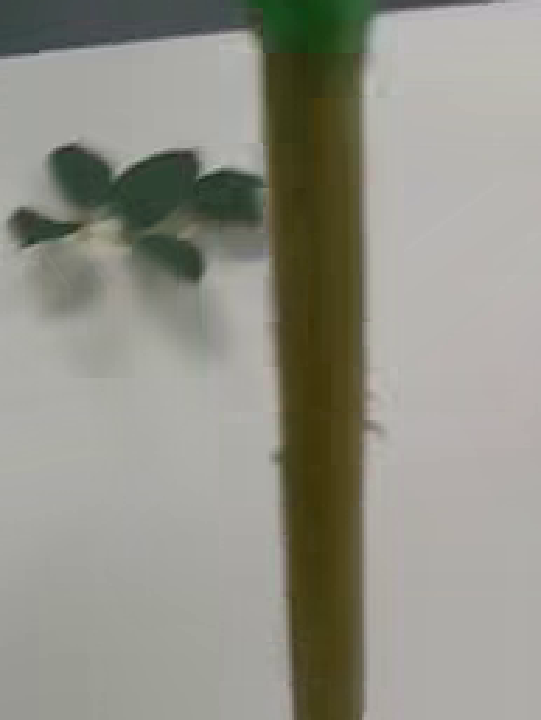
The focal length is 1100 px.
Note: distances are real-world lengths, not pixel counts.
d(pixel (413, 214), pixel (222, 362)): 13.6 cm
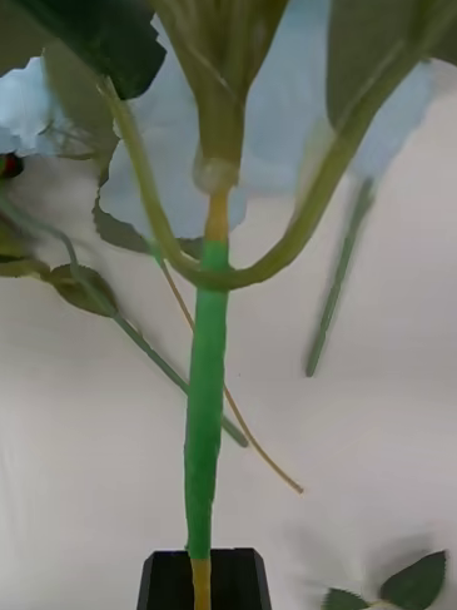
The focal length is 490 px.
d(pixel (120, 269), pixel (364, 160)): 17.2 cm
